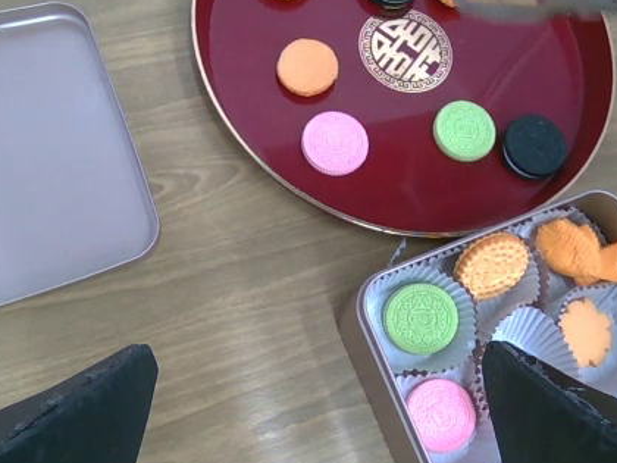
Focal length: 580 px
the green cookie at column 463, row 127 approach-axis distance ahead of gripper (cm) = 26
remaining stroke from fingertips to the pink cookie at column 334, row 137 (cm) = 24
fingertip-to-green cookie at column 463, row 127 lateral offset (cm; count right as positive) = 10
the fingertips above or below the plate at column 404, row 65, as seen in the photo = below
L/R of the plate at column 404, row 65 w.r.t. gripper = right
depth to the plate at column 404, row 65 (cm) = 41
